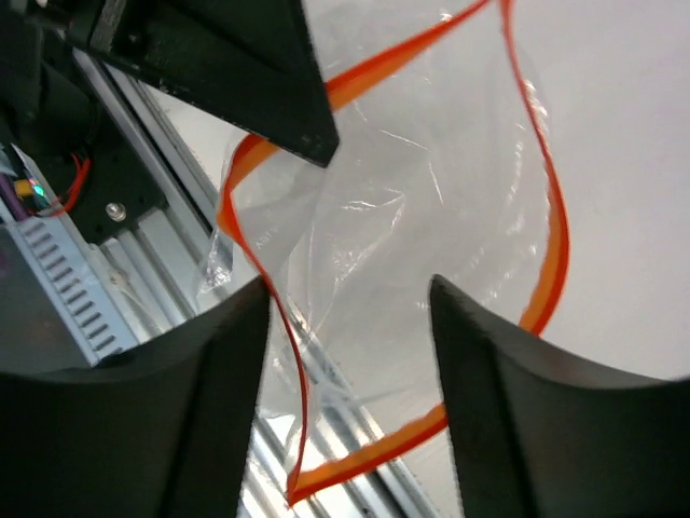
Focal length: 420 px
[request] What's the depth of the surface at (x=335, y=460) in this frame? [cm] Leave out the unit.
[reply] 31.7
[request] At what distance from the camera does the surface at (x=141, y=208) appear? [cm] Leave out the unit.
[reply] 33.3
[request] What is the depth value of the surface at (x=472, y=326)? [cm] Leave out the unit.
[reply] 10.4
